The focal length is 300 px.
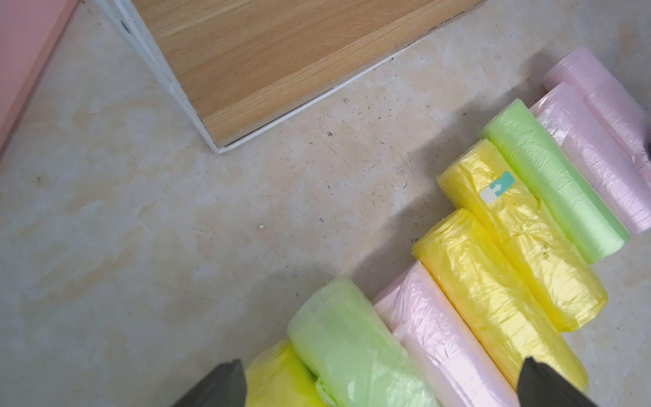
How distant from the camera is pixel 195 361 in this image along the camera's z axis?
0.723 ft

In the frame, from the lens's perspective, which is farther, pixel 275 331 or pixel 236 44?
pixel 236 44

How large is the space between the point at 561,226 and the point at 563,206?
14 millimetres

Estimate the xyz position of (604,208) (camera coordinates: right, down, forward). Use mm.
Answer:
(205, 3, 193)

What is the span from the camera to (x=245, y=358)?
0.220 meters

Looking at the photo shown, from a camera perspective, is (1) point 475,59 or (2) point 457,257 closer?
(2) point 457,257

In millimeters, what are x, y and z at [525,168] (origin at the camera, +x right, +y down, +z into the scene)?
(151, -25, 207)

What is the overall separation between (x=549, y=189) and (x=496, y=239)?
0.057m

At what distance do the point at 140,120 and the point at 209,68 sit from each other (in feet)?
0.210

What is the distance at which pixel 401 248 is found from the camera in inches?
9.22

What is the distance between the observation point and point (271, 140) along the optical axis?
0.837 ft

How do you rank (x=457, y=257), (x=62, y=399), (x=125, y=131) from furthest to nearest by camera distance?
(x=125, y=131) > (x=62, y=399) > (x=457, y=257)

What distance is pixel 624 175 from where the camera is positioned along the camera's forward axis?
0.205 meters

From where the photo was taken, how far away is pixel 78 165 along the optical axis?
25.2 centimetres

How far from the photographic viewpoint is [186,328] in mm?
225

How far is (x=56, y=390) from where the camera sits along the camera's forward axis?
0.219 metres

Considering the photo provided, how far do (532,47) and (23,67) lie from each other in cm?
42.8

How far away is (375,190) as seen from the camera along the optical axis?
0.802ft

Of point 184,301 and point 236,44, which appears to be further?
point 236,44

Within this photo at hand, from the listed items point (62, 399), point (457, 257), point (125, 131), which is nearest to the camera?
point (457, 257)

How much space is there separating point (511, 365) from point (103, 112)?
1.103ft

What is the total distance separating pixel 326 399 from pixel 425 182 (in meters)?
0.162

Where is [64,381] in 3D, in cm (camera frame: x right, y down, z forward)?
(-15.9, 10.3, 22.0)
